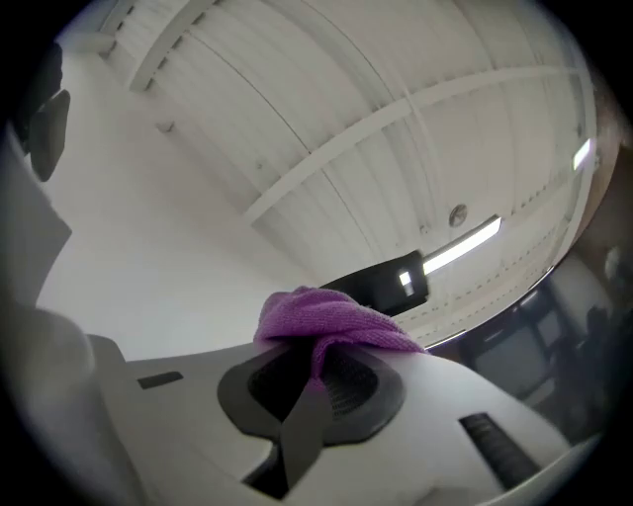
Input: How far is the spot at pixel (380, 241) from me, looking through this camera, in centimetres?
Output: The depth is 149.2 cm.
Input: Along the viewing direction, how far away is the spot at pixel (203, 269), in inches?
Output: I'd estimate 26.7 in.
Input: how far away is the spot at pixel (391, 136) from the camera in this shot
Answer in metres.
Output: Estimated at 0.865 m.
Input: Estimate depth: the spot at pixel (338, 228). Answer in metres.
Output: The depth is 1.407 m.
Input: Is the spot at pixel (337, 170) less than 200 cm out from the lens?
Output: yes
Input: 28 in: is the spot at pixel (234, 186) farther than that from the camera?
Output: yes
